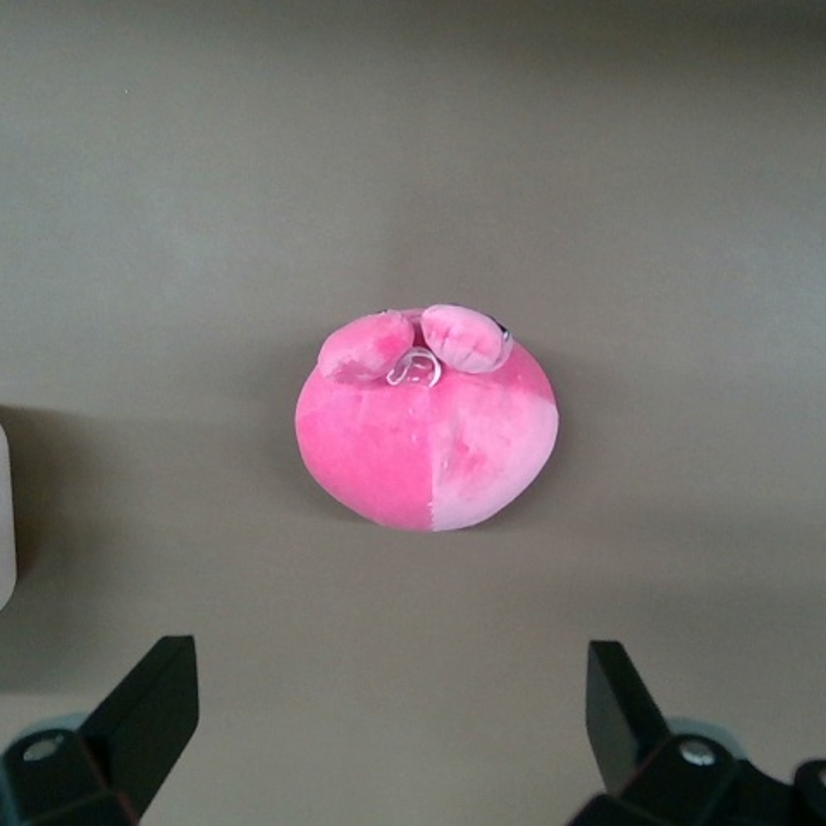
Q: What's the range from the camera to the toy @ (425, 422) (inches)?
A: 16 inches
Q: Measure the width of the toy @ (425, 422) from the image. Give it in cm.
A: 18 centimetres
